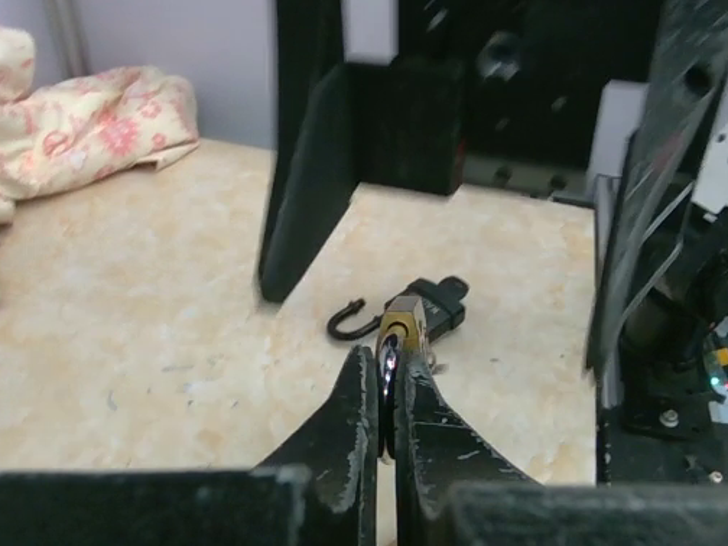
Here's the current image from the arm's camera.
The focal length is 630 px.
Query: I'd like to know which is nearer the camera: pixel 363,94 or pixel 592,405.
Result: pixel 363,94
Query: In this picture, how far from the camera is pixel 191,174, in cm?
Result: 74.7
Query: Of pixel 81,38 and pixel 597,465, which lies nearer to the camera?
Result: pixel 597,465
Query: Please tell me the depth of pixel 668,68 as seen from the camera. Use cm.
Result: 15.7
Query: What distance separates pixel 269,305 from the camera, in cm?
Result: 18.7
